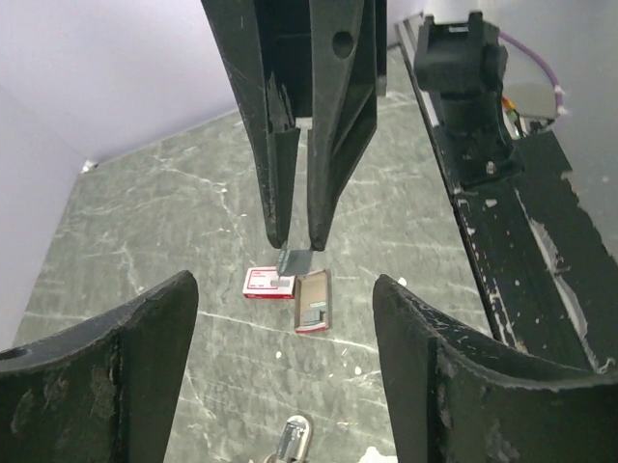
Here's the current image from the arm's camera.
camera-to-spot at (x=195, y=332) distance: 0.529 meters.
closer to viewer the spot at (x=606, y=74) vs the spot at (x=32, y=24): The spot at (x=606, y=74).
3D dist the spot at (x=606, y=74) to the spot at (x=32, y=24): 0.853 meters.
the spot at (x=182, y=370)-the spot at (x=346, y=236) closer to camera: The spot at (x=182, y=370).
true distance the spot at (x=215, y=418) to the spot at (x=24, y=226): 0.548 meters.
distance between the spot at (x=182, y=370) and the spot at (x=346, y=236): 0.401 meters.
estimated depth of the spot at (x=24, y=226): 0.741 meters.
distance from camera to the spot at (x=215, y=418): 0.454 meters.
